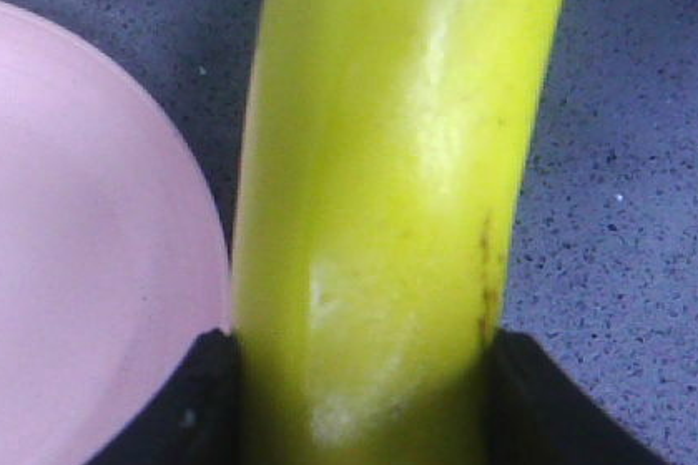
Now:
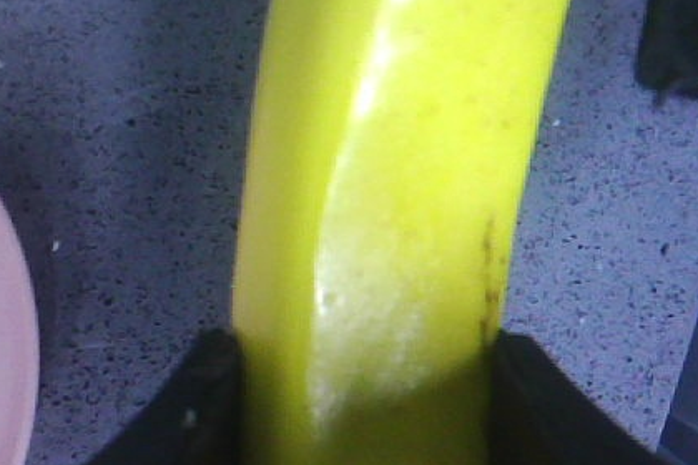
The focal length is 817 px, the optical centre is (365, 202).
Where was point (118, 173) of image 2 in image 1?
hidden
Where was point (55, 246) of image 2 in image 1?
hidden
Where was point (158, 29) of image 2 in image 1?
hidden
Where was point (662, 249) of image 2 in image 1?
out of view
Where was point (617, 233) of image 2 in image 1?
out of view
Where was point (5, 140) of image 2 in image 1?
[205, 136]
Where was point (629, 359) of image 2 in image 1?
out of view
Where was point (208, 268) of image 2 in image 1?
hidden
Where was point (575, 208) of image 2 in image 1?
out of view
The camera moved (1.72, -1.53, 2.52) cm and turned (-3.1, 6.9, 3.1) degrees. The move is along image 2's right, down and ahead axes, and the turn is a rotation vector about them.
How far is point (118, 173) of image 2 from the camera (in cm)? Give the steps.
Same point in image 1: hidden, so can't triangulate
Depth by eye: about 25.0 cm
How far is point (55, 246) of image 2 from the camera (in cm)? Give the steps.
Same point in image 1: hidden, so can't triangulate
Depth by eye: about 24.2 cm
